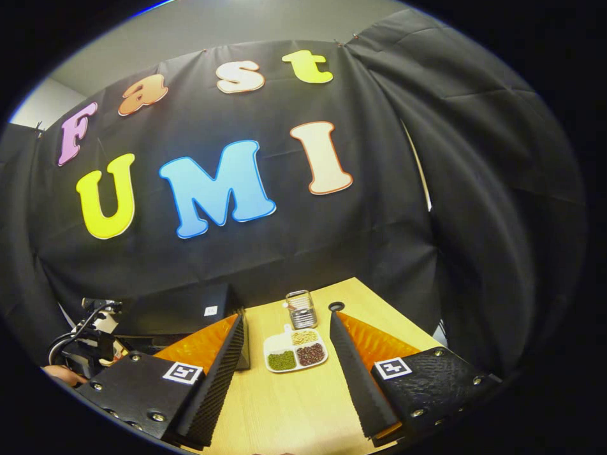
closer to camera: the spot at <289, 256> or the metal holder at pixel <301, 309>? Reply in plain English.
Going with the metal holder at pixel <301, 309>.
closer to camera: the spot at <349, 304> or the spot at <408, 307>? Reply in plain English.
Going with the spot at <349, 304>.
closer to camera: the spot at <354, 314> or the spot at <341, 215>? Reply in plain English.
Going with the spot at <354, 314>.
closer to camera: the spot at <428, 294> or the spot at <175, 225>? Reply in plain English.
Going with the spot at <175, 225>.
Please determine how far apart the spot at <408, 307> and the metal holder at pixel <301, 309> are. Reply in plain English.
~49.6 centimetres
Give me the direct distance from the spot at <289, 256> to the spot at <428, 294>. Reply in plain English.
I'd say 60.6 centimetres.
